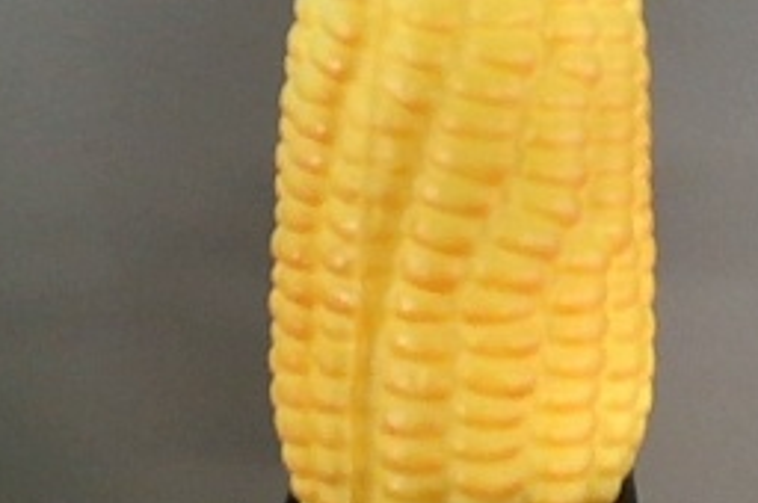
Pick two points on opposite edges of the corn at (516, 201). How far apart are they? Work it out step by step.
True size ≈ 4.0 cm
Edges: (276, 201), (649, 201)
Size in the image = 649 - 276 = 373 px
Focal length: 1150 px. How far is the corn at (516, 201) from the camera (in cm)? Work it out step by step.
Distance = focal length · true size / size in the image = 1150 · 4.0 / 373 = 12.3 cm
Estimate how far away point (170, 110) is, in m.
0.274
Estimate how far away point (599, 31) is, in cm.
11.3
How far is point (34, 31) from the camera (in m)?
0.269
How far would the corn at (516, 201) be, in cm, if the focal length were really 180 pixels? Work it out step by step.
Distance = focal length · true size / size in the image = 180 · 4.0 / 373 = 1.9 cm
